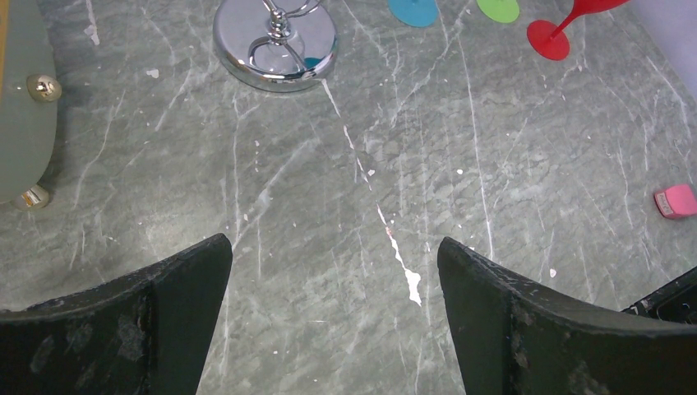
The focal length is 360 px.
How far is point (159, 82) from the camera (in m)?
0.378
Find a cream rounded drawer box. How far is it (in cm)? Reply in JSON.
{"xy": [30, 92], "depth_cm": 28.4}
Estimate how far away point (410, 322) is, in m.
0.358
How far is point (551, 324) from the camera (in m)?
0.067
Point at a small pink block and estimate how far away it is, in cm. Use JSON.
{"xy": [676, 202], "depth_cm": 47.1}
